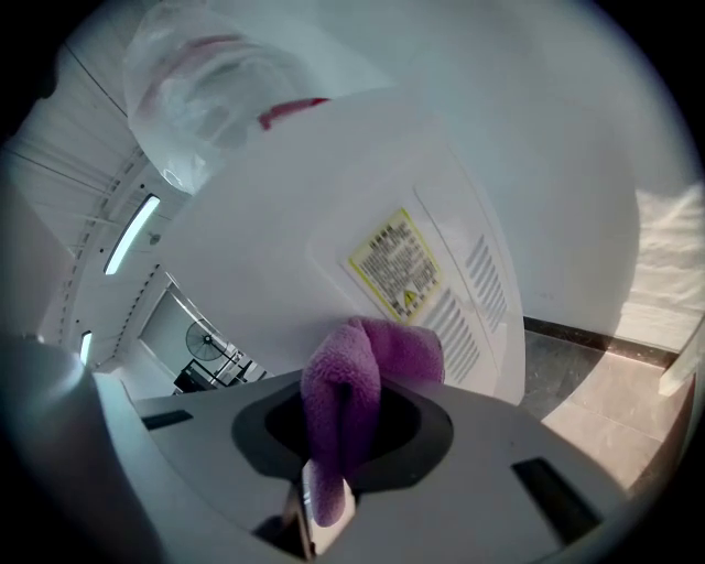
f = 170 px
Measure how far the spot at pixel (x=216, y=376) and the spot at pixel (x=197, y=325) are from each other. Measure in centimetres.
Roughly 137.5 cm.
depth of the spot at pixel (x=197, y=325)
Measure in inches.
Maybe 92.2 in.
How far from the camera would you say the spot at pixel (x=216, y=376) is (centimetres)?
Somewhere near 278.4 cm.
